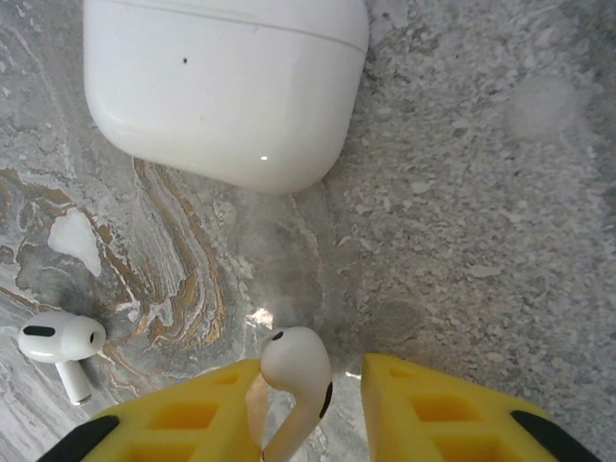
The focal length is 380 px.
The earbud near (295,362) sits 8.2 centimetres from the camera.
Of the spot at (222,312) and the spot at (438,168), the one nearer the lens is the spot at (438,168).
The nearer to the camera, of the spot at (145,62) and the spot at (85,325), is the spot at (145,62).
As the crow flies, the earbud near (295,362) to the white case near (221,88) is 5.8 centimetres.
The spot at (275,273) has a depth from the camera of 9.7 centimetres.
